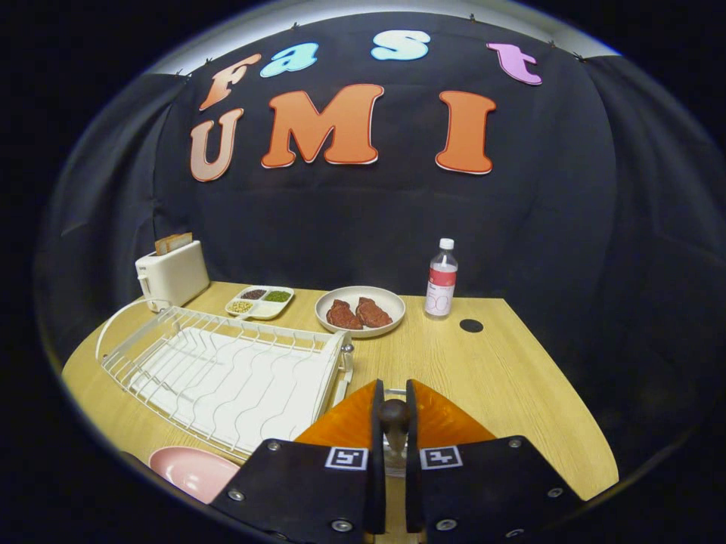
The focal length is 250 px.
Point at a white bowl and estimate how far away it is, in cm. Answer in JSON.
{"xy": [387, 299], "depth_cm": 57.6}
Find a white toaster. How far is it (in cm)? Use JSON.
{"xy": [182, 284], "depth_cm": 45.9}
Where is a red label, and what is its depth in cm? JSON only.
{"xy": [441, 278], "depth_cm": 48.0}
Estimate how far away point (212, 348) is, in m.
0.340
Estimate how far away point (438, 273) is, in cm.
48.0
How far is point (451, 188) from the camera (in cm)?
56.2
